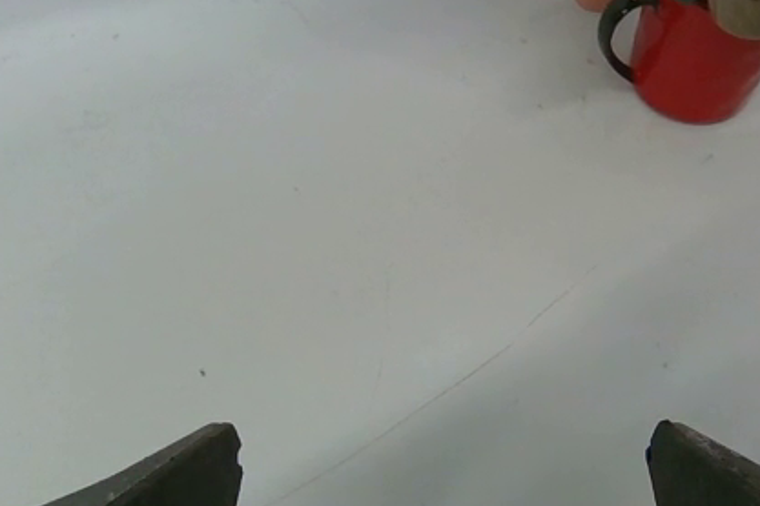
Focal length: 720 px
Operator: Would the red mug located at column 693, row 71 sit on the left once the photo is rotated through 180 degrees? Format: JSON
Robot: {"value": "yes"}
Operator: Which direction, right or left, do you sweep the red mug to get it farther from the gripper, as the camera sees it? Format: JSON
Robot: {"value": "right"}
